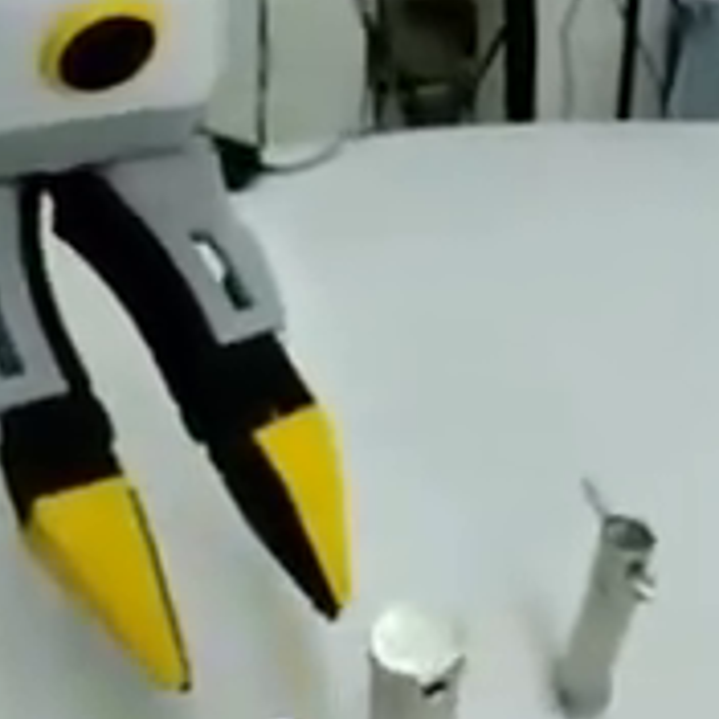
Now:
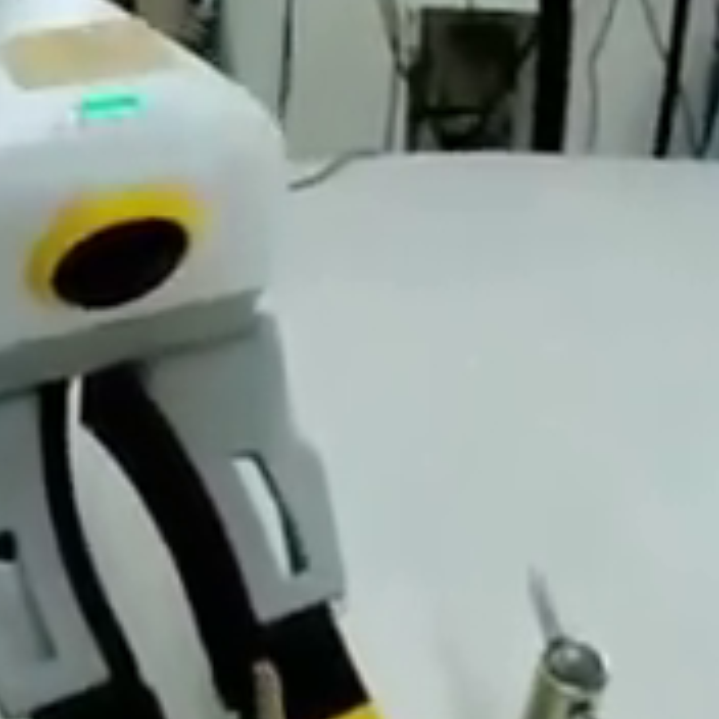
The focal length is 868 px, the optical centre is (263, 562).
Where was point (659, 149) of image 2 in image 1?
[623, 109]
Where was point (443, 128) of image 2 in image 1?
[410, 98]
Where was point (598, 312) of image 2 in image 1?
[592, 265]
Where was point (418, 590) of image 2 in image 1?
[470, 508]
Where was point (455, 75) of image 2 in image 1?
[413, 43]
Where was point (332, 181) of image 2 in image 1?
[322, 166]
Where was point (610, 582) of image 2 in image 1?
[631, 492]
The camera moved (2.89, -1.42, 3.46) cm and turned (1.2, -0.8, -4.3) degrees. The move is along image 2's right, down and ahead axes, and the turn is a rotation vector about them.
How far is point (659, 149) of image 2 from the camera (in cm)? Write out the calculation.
Match in image 1: (623, 109)
Lens distortion: too large to triangulate
Depth by eye ≈ 168.4 cm
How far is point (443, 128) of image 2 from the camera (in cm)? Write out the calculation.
Match in image 1: (410, 98)
Lens distortion: too large to triangulate
Depth by eye ≈ 205.8 cm
